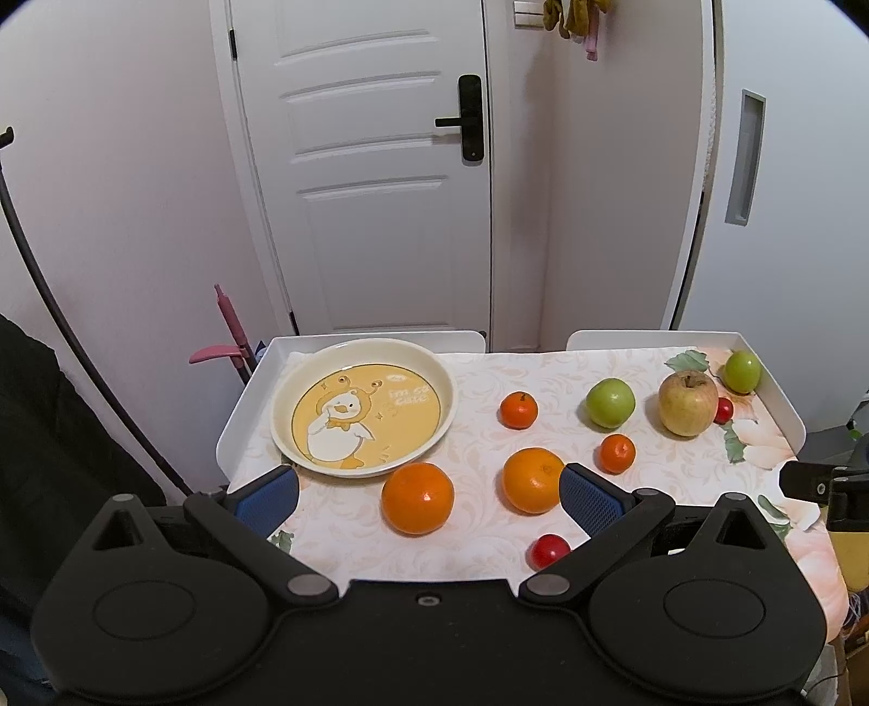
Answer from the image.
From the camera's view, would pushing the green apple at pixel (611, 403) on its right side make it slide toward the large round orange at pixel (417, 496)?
yes
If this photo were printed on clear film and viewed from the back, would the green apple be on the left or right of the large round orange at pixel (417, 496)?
left
